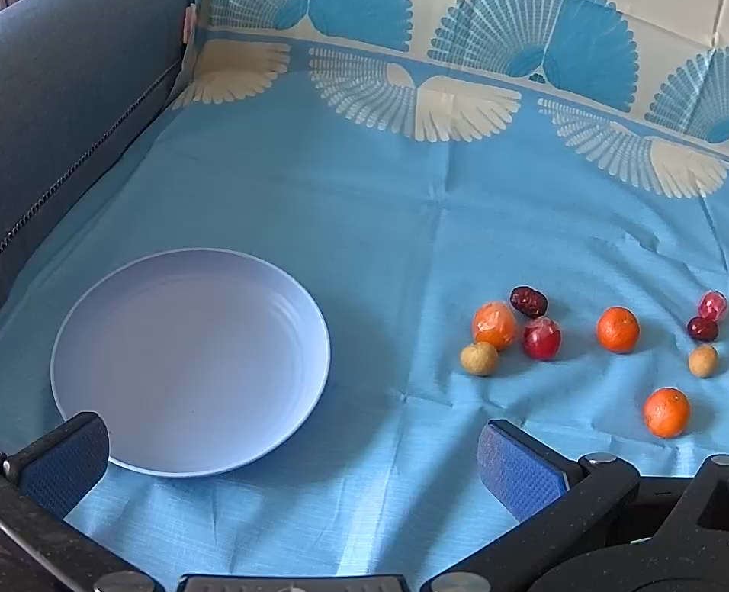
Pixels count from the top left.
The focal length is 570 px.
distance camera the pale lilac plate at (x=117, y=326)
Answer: 40.6 centimetres.
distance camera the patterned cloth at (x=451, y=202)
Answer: 55.4 centimetres.
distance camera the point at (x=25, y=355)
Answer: 37.1 centimetres.
